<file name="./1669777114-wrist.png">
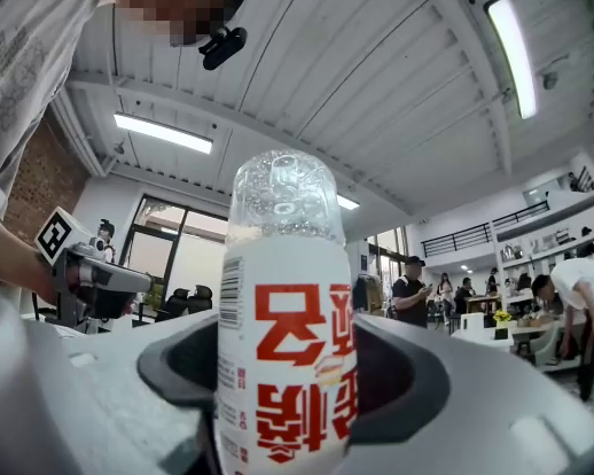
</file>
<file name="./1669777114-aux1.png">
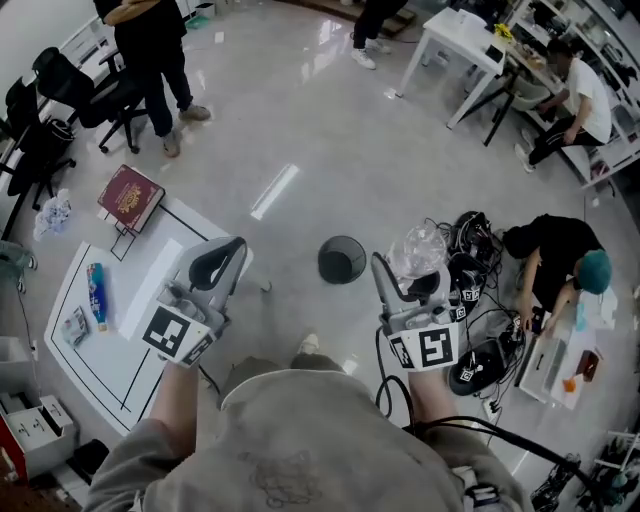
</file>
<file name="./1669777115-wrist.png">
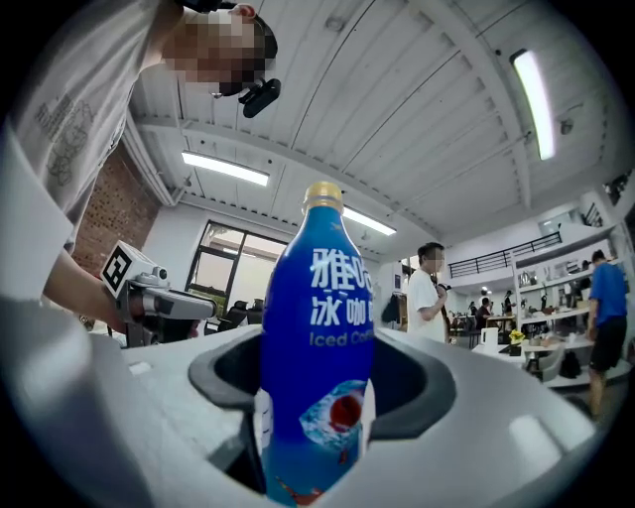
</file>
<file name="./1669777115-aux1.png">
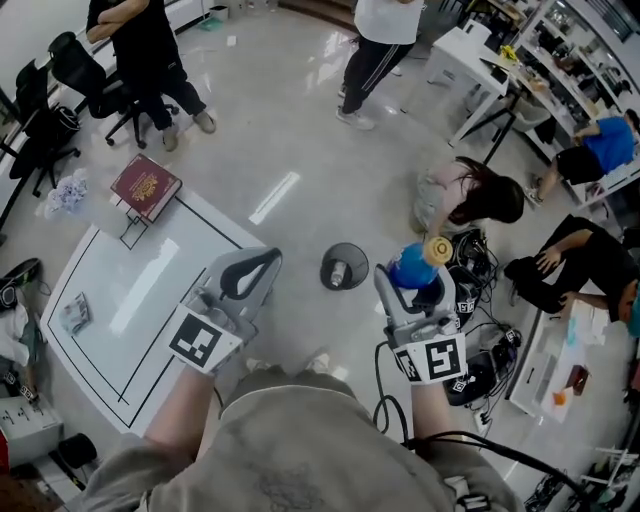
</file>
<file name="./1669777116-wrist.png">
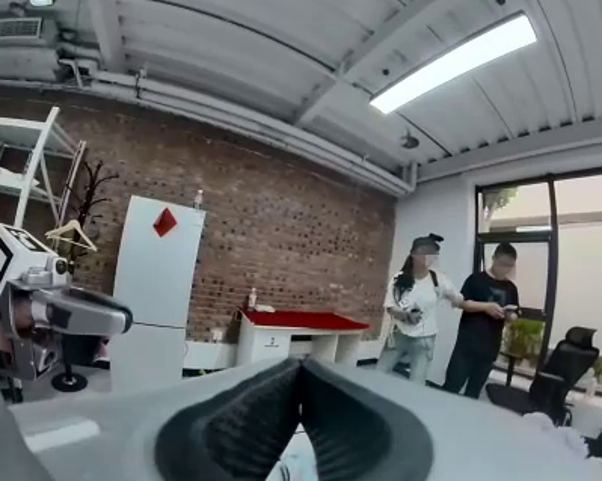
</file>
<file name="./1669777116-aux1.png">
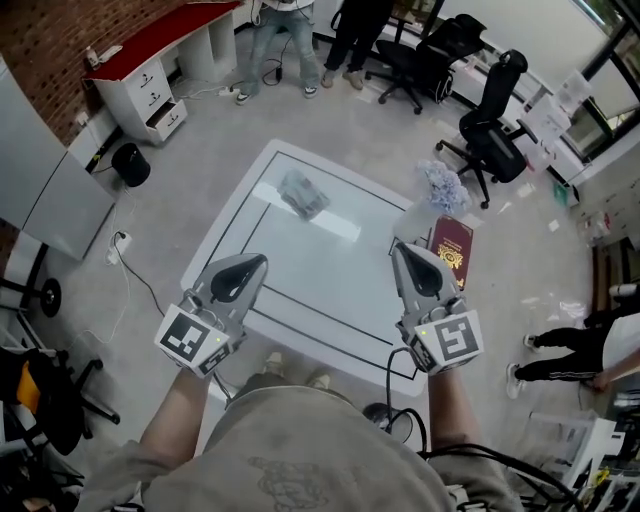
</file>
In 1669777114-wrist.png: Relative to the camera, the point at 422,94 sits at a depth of 1.17 m.
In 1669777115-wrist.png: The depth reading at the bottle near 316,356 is 0.06 m.
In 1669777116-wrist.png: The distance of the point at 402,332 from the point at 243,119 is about 2.33 m.
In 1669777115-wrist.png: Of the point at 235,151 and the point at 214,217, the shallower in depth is the point at 235,151.
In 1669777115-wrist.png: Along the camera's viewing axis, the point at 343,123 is 1.27 m out.
